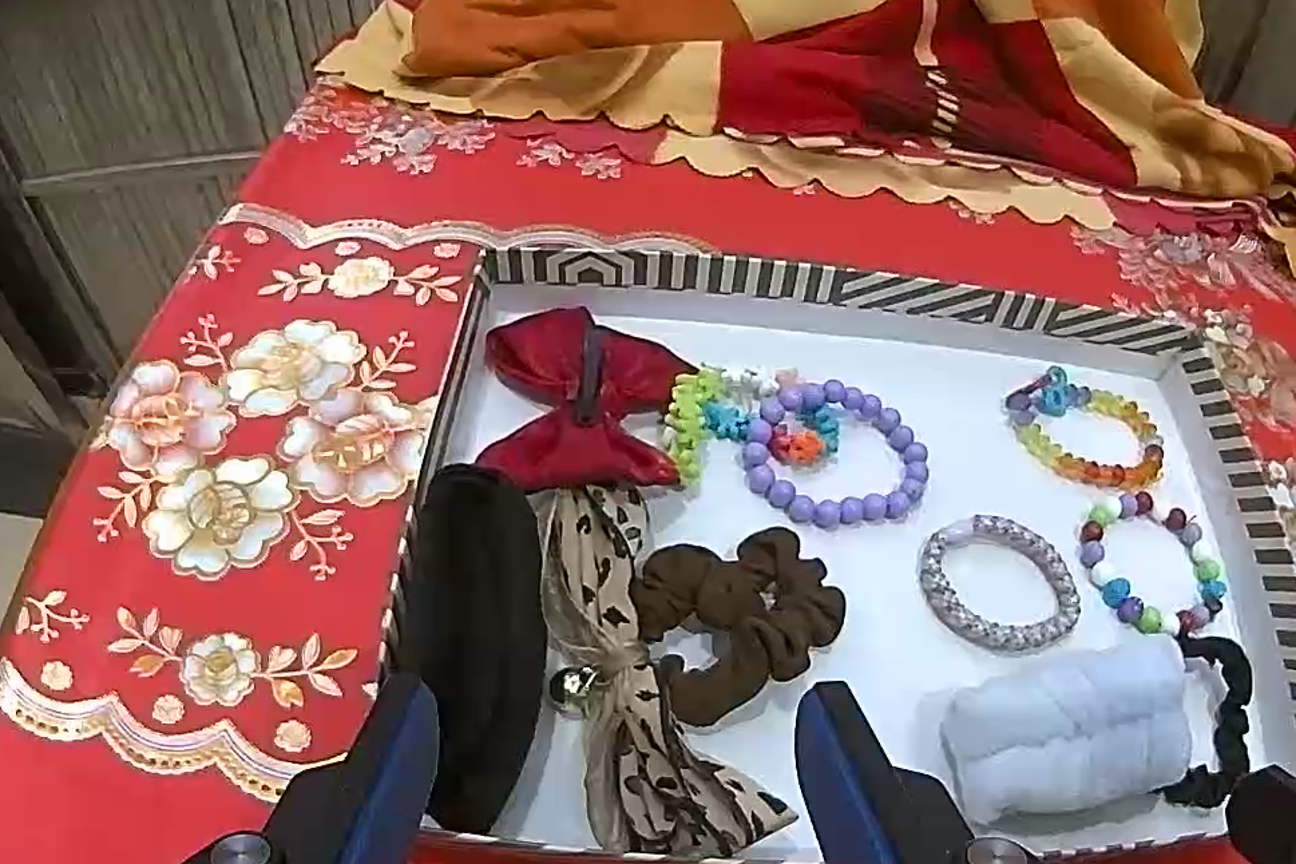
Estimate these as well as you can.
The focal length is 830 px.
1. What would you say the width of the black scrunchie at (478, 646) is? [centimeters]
I'd put it at 4.1 cm.
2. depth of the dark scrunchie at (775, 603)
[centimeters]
26.0 cm, roughly.
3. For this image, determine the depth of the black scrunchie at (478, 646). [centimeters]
Estimated at 22.2 cm.
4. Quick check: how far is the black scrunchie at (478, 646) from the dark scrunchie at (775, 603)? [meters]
About 0.097 m, straight-line.
